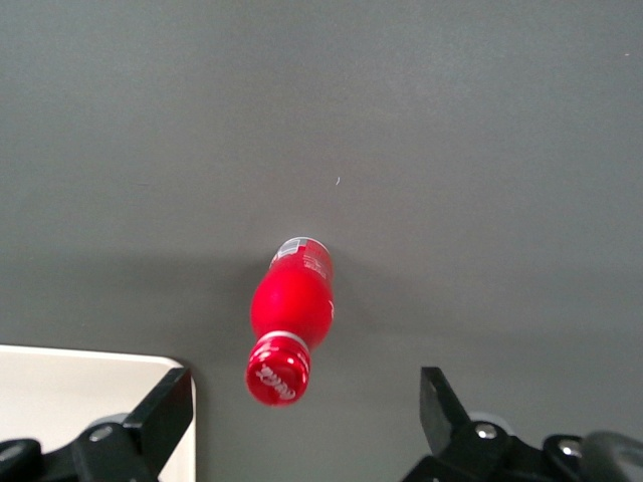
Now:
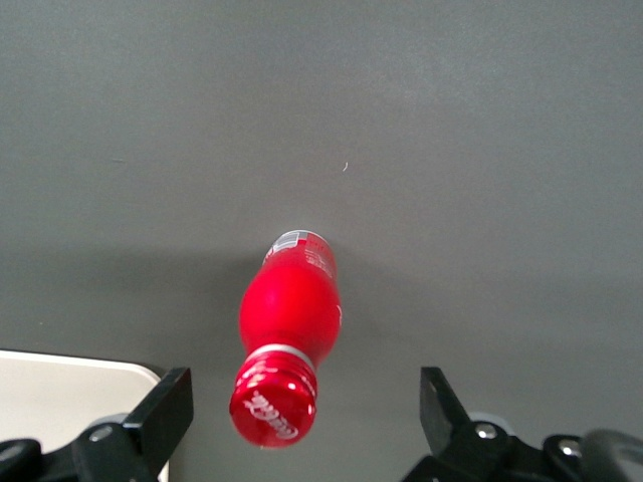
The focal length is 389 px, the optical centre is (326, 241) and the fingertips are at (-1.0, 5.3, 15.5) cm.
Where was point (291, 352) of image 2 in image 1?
[290, 337]
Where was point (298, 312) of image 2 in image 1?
[297, 307]
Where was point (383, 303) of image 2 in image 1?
[378, 300]
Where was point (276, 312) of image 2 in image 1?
[279, 307]
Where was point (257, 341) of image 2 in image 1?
[265, 329]
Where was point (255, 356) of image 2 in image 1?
[263, 340]
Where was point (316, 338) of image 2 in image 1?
[311, 328]
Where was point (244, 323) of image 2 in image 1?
[255, 316]
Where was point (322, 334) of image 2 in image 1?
[316, 325]
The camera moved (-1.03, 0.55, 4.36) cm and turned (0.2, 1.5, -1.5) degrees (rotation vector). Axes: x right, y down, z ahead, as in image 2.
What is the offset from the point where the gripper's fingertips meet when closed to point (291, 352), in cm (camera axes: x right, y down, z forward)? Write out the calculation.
Same point in image 1: (290, 337)
Lens distortion: small
Without the rotation = (290, 337) rotated by (-0.2, -1.5, 1.5) degrees = (277, 338)
Parallax in x = 277 - 291 = -14 px
Pixels from centre = 277 - 326 = -49 px
Depth = (focal length * move right - pixels from centre * move ahead) / parallax = (389 * (-1.03) - (-49) * 4.36) / (-14) = (-400.67 - (-213.64)) / (-14) = -187.03 / (-14) = 13.4 cm
Right of the camera = (x - centre x) * depth / focal length = (291 - 326) * 13.4 / 389 = -1.2 cm
Down from the camera = (y - centre y) * depth / focal length = (352 - 241) * 13.4 / 389 = 3.8 cm
From the fingertips = (right, down, depth) - fingertips = (-1.2, 3.8, 13.4) - (-1.0, 5.3, 15.5) = (-0.2, -1.5, -2.1) cm
Would the fingertips close on that exact spot? maybe
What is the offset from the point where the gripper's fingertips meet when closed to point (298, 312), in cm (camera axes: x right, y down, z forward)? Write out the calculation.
Same point in image 1: (297, 307)
Lens distortion: small
Without the rotation = (297, 307) rotated by (-0.2, -1.5, 1.5) degrees = (285, 308)
Parallax in x = 285 - 298 = -13 px
Pixels from centre = 285 - 326 = -41 px
Depth = (focal length * move right - pixels from centre * move ahead) / parallax = (389 * (-1.03) - (-41) * 4.36) / (-13) = (-400.67 - (-178.76)) / (-13) = -221.91 / (-13) = 17.1 cm
Right of the camera = (x - centre x) * depth / focal length = (298 - 326) * 17.1 / 389 = -1.2 cm
Down from the camera = (y - centre y) * depth / focal length = (312 - 241) * 17.1 / 389 = 3.1 cm
From the fingertips = (right, down, depth) - fingertips = (-1.2, 3.1, 17.1) - (-1.0, 5.3, 15.5) = (-0.2, -2.2, 1.6) cm
Would the fingertips close on that exact spot? no
